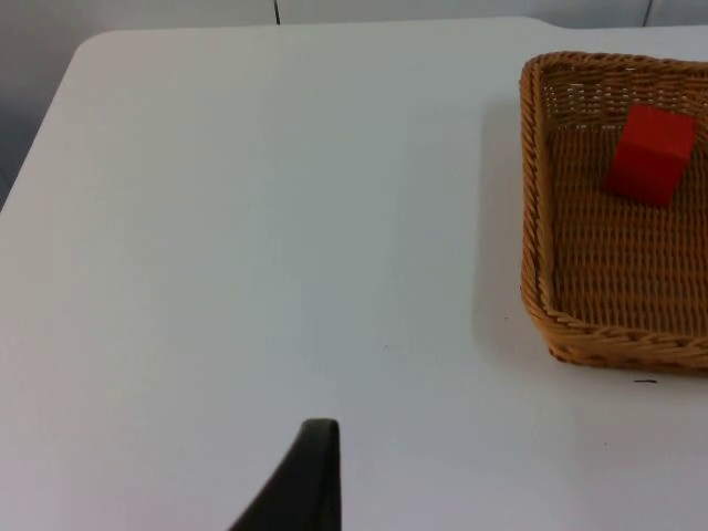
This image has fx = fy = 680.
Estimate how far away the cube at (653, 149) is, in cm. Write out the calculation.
Actual size ≈ 6.8 cm
Endpoints: (637, 200), (666, 111)
Size in the image = √((666 − 637)² + (200 − 111)²) = 94 px
Distance from the camera = focal length × actual size ÷ size in the image = 680 × 6.8 ÷ 94 = 49.2 cm
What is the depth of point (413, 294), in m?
0.49
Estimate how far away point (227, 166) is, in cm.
58.7
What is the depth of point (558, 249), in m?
0.50
